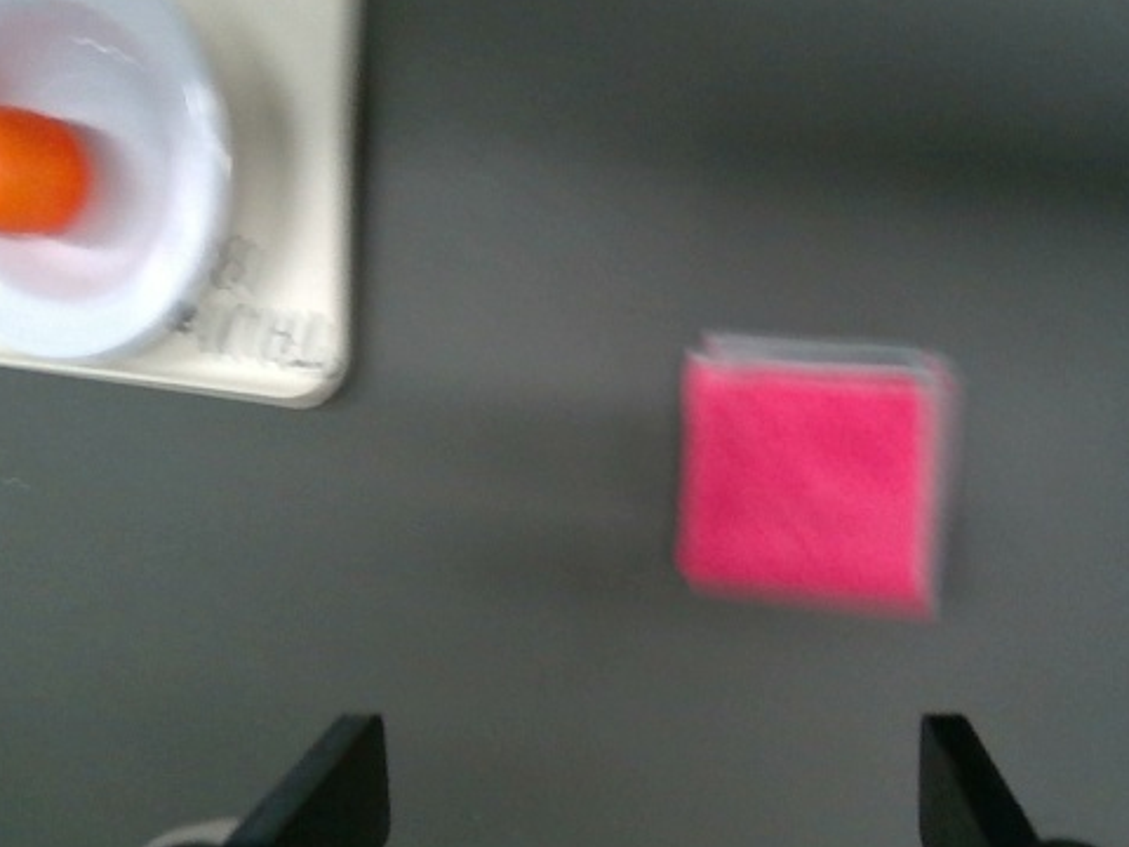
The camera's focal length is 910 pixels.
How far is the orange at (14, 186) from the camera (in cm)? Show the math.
True size ≈ 6.6 cm
Edges: (14, 107), (14, 234)
Size in pixels = 234 - 107 = 127 px
Distance = focal length · true size / size in pixels = 910 · 6.6 / 127 = 47.3 cm
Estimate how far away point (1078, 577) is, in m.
0.433
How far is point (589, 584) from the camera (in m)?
0.487
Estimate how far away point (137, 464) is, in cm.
53.9
